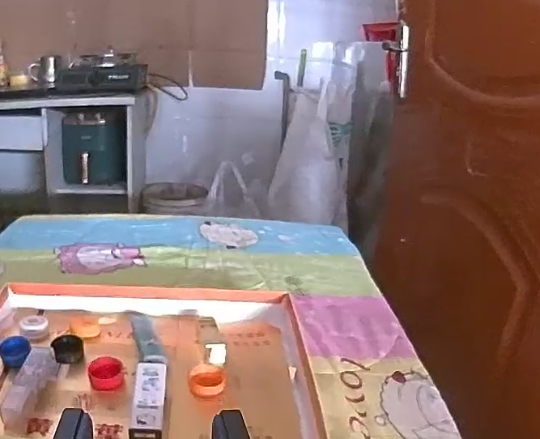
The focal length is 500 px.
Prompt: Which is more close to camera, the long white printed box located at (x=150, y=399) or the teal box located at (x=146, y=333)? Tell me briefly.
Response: The long white printed box sits closer.

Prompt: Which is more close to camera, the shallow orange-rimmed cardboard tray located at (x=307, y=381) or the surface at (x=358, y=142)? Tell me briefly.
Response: The shallow orange-rimmed cardboard tray located at (x=307, y=381) sits closer.

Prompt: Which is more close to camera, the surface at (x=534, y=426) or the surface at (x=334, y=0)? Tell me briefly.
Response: The surface at (x=534, y=426) sits closer.

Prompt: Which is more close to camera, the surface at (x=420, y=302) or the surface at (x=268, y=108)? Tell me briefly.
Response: The surface at (x=420, y=302) sits closer.

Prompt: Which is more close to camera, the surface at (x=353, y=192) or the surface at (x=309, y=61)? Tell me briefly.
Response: The surface at (x=353, y=192) sits closer.

